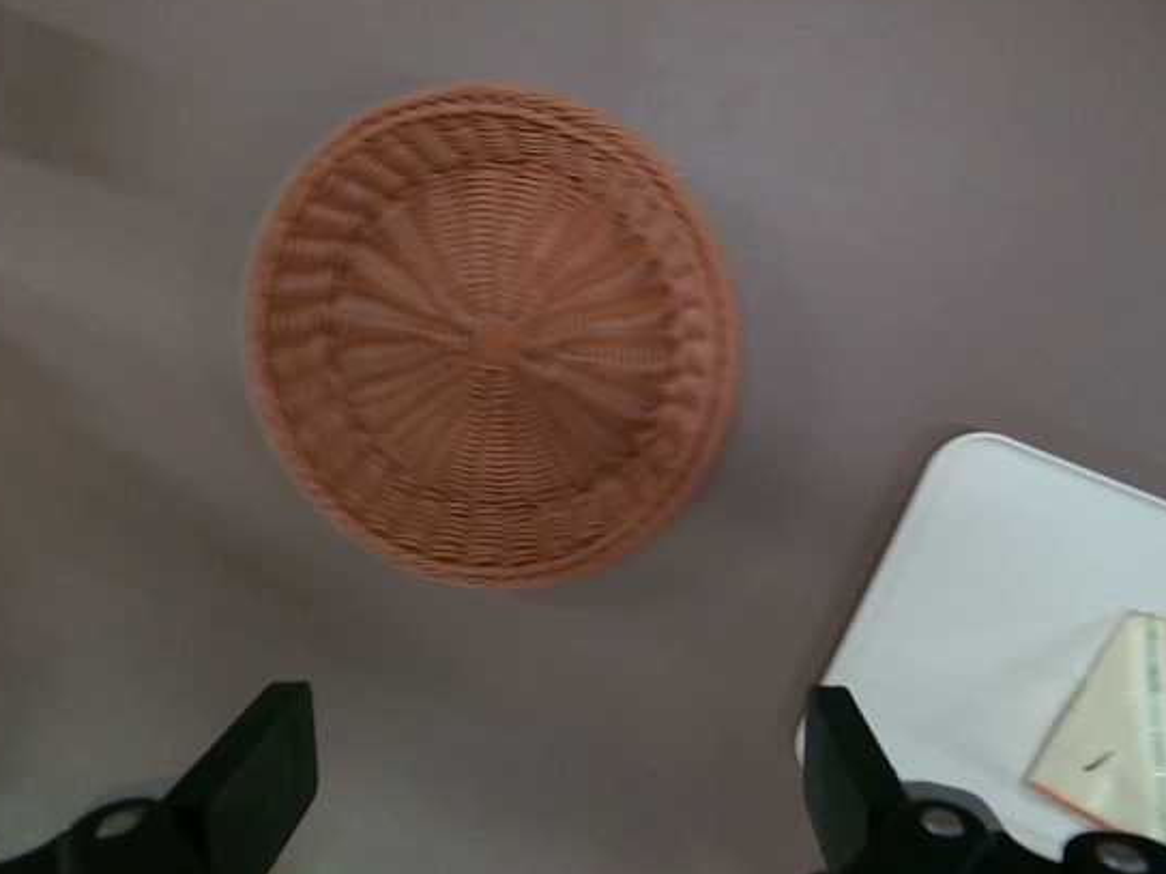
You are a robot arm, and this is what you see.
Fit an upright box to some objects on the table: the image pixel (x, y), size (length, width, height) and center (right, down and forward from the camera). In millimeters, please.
- brown wicker basket: [492, 331], [283, 282, 60], [-53, -57, 512] mm

